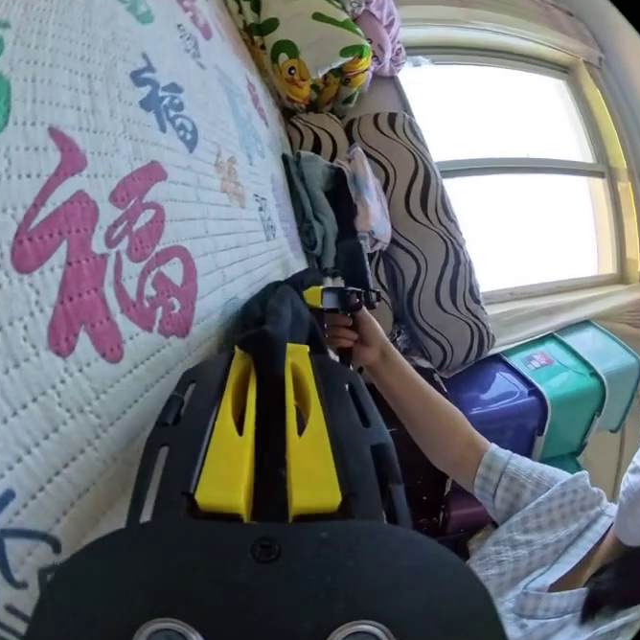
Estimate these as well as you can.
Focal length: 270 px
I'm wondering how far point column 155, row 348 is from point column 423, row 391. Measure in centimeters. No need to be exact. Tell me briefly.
That's roughly 39 centimetres.

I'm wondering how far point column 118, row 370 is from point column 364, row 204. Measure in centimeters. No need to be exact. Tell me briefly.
That's roughly 61 centimetres.

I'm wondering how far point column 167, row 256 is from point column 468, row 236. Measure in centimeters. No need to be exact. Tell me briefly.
That's roughly 150 centimetres.

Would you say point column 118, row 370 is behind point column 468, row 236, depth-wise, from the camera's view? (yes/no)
no

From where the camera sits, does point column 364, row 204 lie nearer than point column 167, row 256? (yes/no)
no

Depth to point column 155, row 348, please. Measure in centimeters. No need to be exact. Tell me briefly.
Maybe 11 centimetres.

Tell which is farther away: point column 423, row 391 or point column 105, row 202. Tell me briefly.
Point column 423, row 391 is farther.

